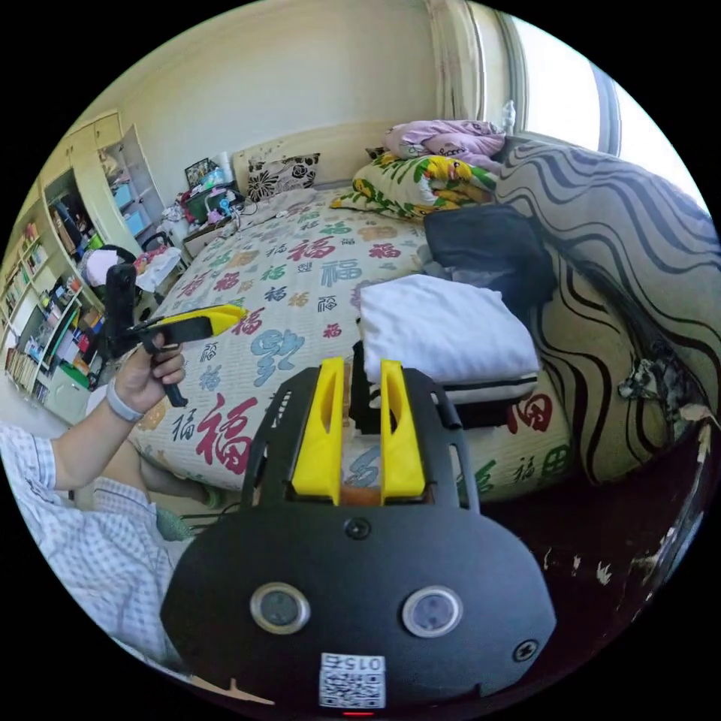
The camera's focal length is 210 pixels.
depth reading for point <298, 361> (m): 0.461
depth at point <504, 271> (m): 0.361
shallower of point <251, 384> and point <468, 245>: point <468, 245>
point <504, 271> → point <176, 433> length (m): 0.843
